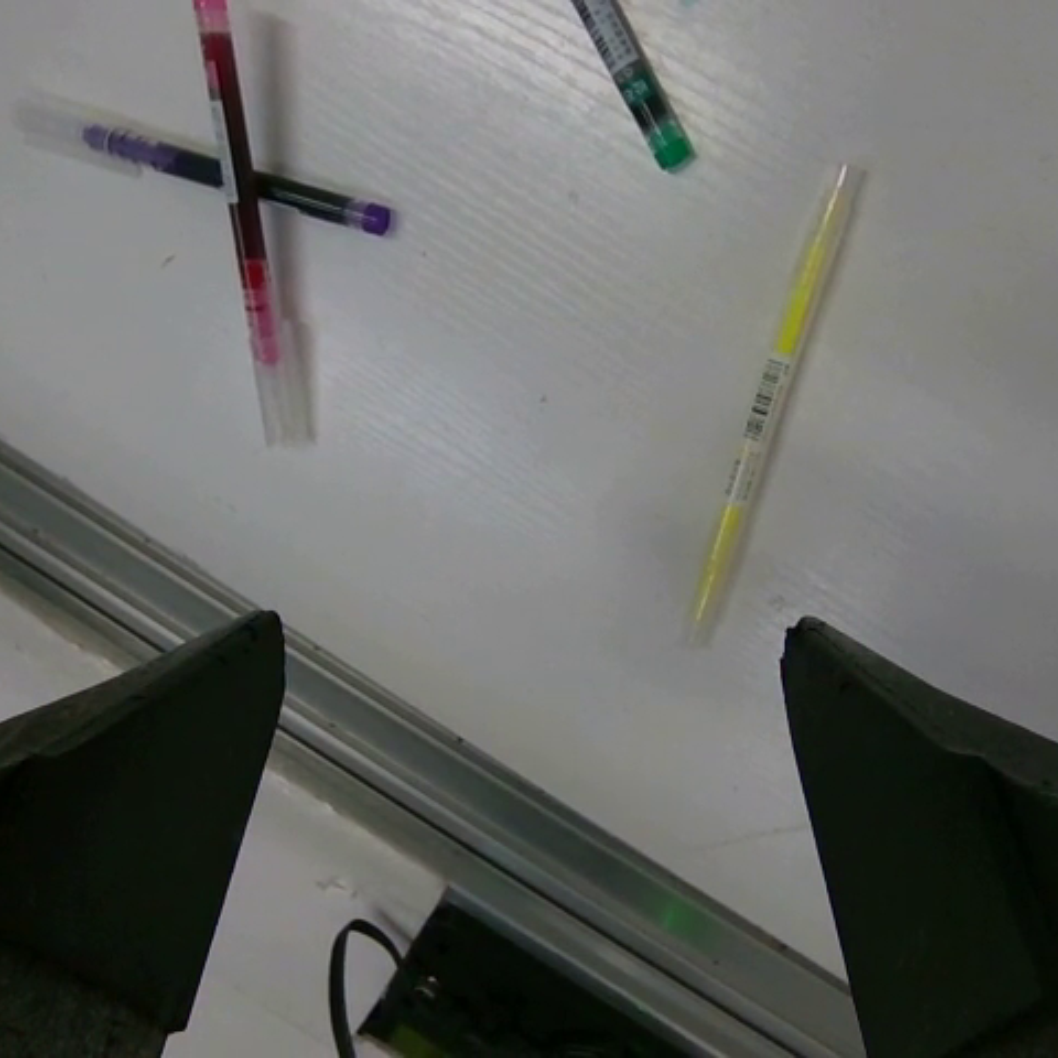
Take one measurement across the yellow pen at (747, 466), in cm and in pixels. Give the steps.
Physical size ≈ 15.2 cm
Edges: (689, 641), (848, 166)
Size in pixels = √((848 - 689)² + (641 - 166)²) = 501 px
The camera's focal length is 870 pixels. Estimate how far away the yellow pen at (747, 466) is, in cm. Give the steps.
Distance from the camera = focal length × physical size / size in pixels = 870 × 15.2 / 501 = 26.4 cm
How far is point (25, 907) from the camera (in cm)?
7.9
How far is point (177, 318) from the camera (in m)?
0.311
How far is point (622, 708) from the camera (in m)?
0.310
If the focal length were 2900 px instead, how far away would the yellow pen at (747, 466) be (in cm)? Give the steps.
Distance from the camera = focal length × physical size / size in pixels = 2900 × 15.2 / 501 = 88.0 cm
